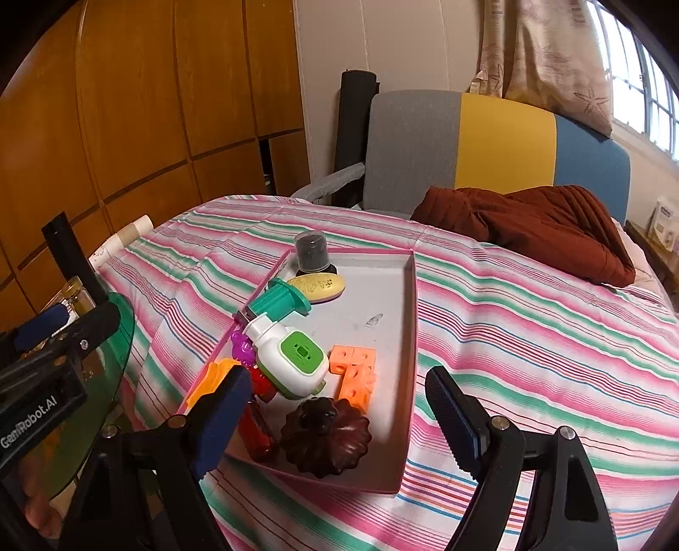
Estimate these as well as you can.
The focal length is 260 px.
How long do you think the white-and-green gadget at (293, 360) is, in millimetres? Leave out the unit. 80
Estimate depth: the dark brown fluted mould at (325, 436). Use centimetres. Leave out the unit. 15.0
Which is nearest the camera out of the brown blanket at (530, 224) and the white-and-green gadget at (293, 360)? white-and-green gadget
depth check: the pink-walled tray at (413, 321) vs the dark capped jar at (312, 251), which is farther dark capped jar
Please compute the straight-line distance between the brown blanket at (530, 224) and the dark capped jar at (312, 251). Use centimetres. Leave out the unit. 39.8
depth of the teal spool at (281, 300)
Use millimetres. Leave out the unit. 290
